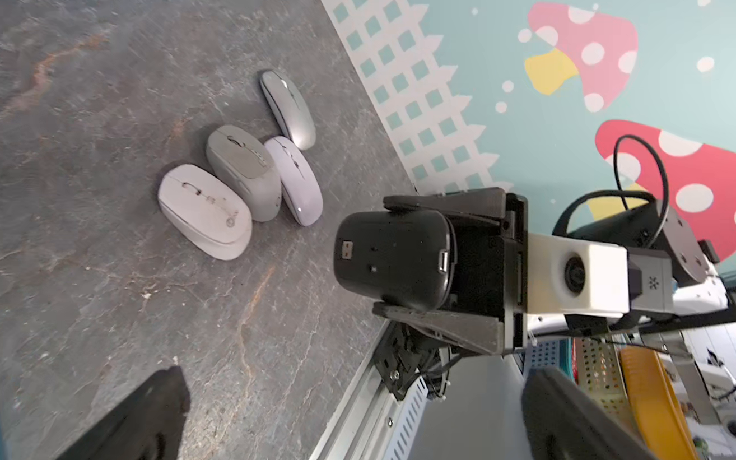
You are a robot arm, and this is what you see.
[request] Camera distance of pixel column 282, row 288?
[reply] Roughly 42.1 centimeters
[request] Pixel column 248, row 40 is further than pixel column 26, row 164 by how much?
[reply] Roughly 22.1 centimeters
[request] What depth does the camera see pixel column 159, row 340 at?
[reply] Roughly 30.7 centimeters
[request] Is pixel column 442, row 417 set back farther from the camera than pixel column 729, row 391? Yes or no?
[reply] No
